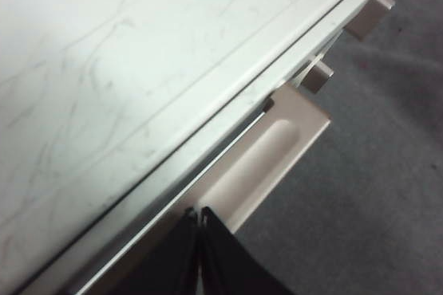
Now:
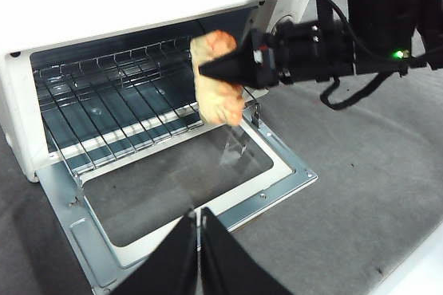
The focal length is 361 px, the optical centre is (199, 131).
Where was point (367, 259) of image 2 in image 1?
out of view
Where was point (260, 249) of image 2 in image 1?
out of view
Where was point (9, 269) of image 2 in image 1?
out of view
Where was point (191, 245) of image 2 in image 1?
on the gripper
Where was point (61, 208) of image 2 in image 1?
out of view
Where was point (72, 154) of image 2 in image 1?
out of view
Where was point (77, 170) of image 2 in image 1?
out of view
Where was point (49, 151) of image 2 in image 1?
out of view
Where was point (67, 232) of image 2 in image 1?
out of view
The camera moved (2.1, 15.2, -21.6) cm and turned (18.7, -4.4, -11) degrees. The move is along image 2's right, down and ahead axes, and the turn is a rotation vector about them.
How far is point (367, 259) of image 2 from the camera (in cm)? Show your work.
In image 1: out of view, so can't triangulate
Estimated depth ≈ 43.5 cm
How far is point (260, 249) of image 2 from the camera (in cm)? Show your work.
In image 1: out of view, so can't triangulate
Estimated depth ≈ 41.7 cm
